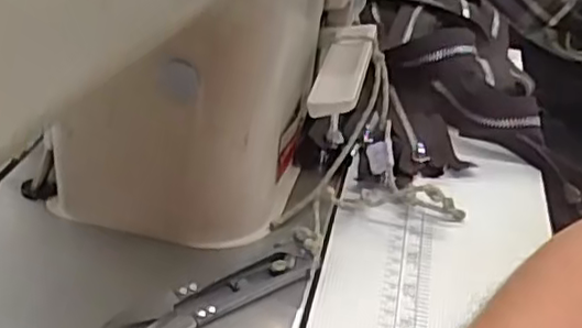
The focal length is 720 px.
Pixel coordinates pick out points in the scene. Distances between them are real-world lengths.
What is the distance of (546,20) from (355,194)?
14.99 inches

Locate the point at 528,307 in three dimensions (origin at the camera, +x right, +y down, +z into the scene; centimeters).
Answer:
(8.9, 5.4, 27.1)

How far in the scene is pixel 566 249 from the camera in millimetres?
304

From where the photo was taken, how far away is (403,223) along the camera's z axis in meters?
0.394

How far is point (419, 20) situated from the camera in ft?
1.972

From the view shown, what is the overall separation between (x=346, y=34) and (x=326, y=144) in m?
0.065

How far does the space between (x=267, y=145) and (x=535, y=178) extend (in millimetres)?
187

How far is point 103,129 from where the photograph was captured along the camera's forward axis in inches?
13.22

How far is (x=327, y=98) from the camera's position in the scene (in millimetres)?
358

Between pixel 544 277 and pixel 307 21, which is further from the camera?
pixel 307 21

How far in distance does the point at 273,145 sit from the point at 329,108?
0.131ft

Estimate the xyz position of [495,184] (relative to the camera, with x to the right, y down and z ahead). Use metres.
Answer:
(0.126, 0.013, 0.447)

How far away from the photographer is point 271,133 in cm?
37.9

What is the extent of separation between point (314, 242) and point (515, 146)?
0.192 m

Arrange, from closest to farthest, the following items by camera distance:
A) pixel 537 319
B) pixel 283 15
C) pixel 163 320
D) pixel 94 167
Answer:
pixel 537 319, pixel 163 320, pixel 94 167, pixel 283 15

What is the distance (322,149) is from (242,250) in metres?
0.095

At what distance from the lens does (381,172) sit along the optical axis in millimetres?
417

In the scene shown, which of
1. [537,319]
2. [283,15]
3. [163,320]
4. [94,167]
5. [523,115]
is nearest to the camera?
[537,319]

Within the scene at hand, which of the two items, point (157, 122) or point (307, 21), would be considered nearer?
point (157, 122)

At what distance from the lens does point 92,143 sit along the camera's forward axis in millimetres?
341

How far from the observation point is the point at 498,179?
0.451 m

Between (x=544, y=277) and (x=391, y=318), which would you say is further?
(x=391, y=318)

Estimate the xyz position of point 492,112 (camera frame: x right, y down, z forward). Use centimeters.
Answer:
(12.6, -3.2, 45.8)
